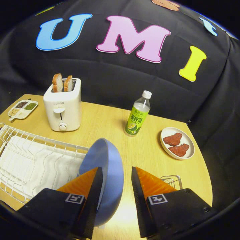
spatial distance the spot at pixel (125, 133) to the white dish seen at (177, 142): 0.241 m
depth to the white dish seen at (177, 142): 0.432 m
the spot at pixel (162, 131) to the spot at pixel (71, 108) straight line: 0.375 m
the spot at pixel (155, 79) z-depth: 0.536 m
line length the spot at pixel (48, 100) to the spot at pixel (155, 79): 0.518 m
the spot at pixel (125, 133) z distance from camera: 0.426 m
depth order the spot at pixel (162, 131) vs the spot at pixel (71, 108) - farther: the spot at pixel (162, 131)
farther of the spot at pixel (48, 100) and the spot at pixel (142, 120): the spot at pixel (142, 120)
